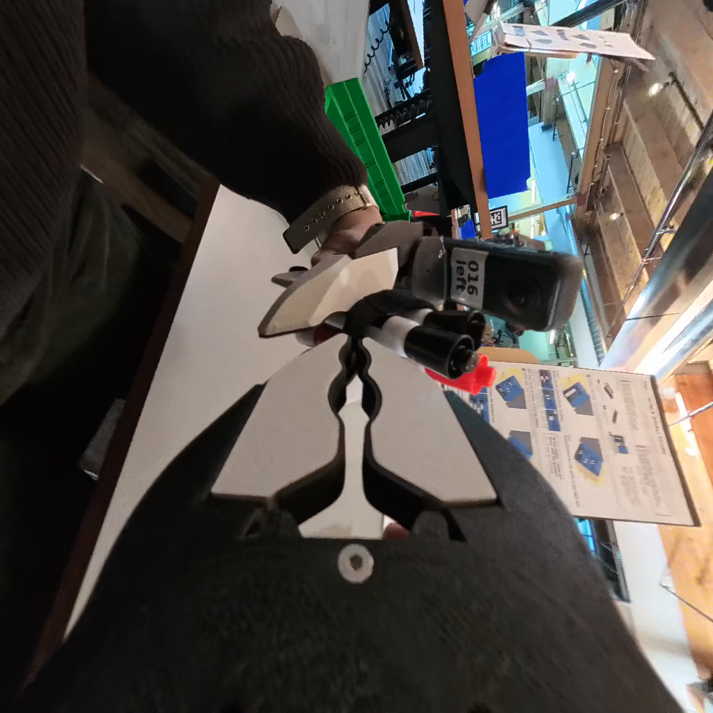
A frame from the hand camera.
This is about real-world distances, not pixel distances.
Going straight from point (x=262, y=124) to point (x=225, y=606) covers 26.6cm.
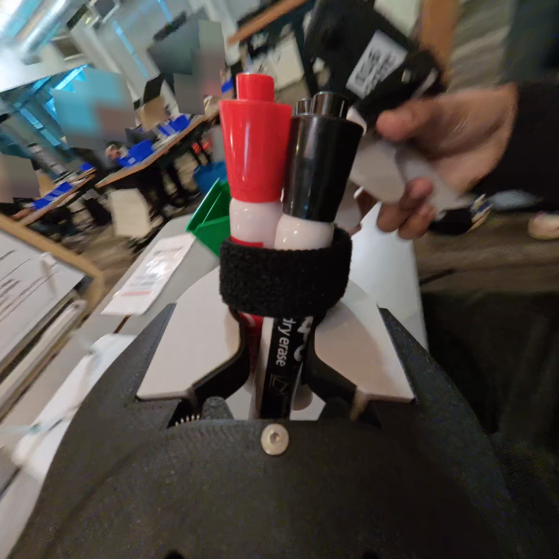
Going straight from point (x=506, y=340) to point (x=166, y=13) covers 711.5cm.
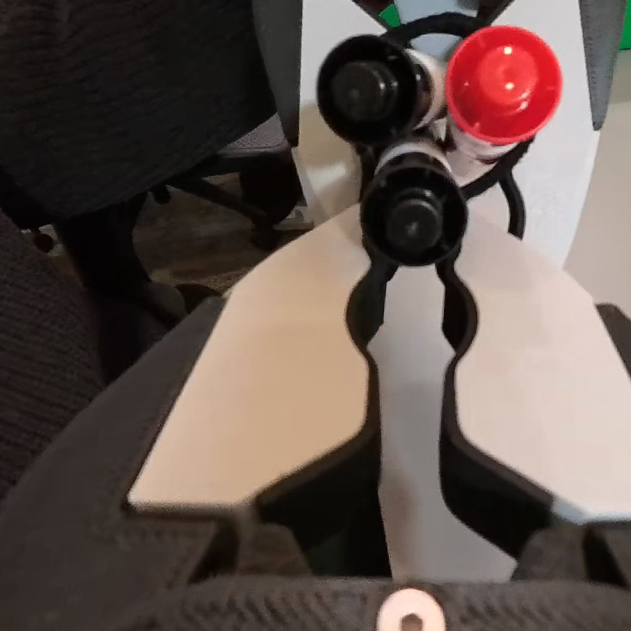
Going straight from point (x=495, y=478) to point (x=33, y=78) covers 29.4cm.
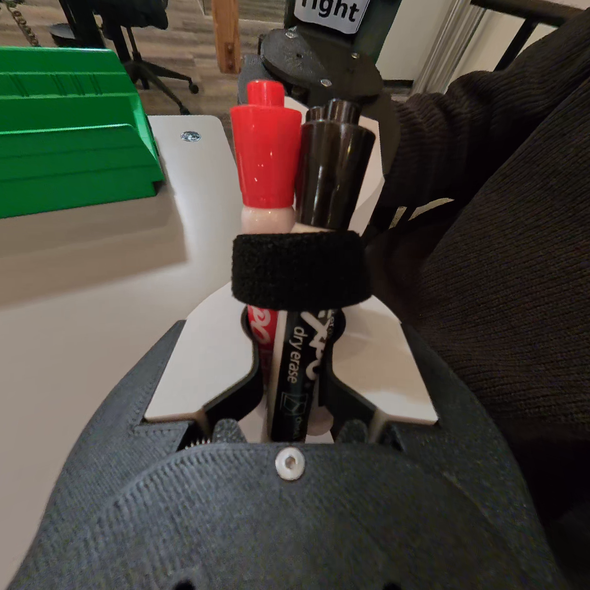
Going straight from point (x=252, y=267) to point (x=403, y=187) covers 32.0cm.
